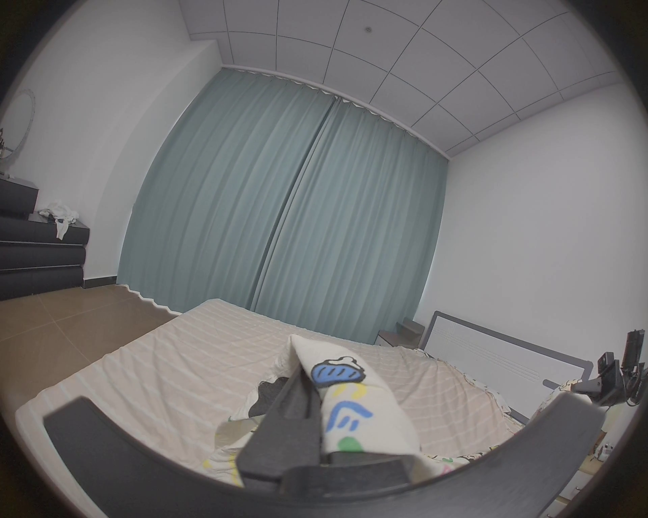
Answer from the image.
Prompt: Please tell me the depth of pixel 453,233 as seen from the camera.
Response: ~1.65 metres

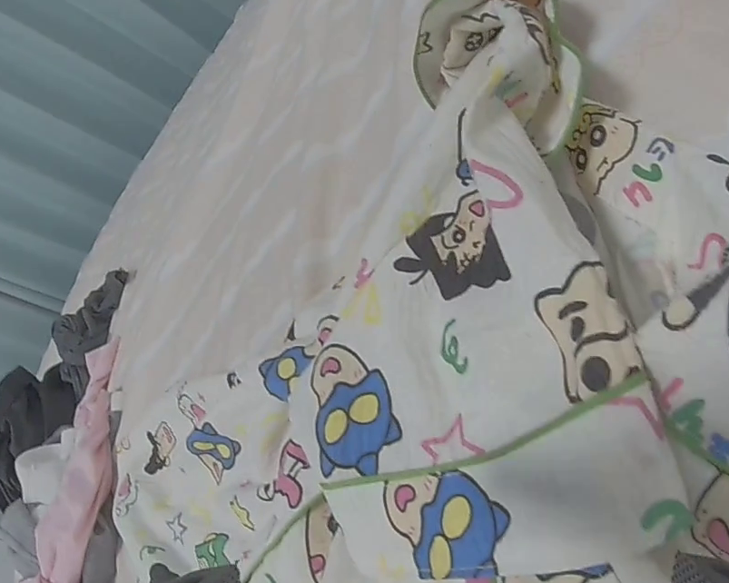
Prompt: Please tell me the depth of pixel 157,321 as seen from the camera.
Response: ~0.51 metres

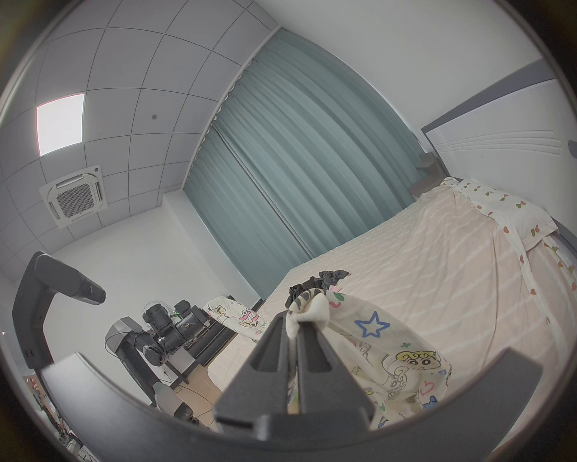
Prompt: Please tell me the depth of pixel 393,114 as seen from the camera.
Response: ~1.08 metres

